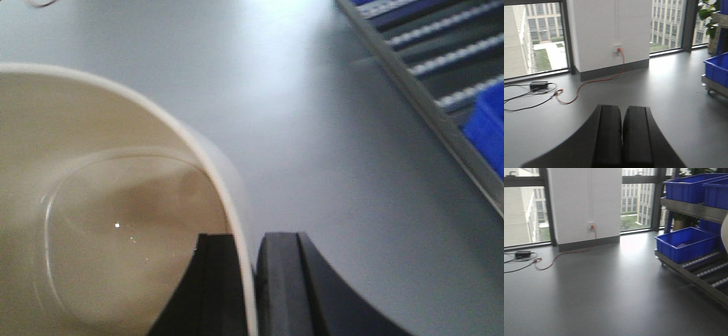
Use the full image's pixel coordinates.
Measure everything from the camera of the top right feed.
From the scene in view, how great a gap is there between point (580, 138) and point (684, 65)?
2574mm

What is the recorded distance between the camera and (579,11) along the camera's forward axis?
205.5 cm

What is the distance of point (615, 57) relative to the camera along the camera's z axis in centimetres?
241.1

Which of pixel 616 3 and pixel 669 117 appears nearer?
pixel 669 117

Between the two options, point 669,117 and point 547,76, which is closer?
point 669,117

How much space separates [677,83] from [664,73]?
294 mm

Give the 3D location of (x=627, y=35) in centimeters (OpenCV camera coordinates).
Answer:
(13.8, -58.2, 236.9)

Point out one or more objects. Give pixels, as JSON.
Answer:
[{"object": "plant", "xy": [707, 4]}]

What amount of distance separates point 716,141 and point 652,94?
27.48 inches

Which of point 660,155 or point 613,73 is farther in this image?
point 613,73

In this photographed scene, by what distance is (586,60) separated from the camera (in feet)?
7.464

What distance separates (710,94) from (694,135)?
568mm

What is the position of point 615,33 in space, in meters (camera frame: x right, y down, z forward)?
(-0.003, -0.590, 2.288)

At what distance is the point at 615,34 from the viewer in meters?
2.289

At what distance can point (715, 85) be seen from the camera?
5.682 ft

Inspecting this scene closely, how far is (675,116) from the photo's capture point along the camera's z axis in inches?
63.32

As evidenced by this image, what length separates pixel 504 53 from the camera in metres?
2.267

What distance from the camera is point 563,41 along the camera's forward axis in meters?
2.498
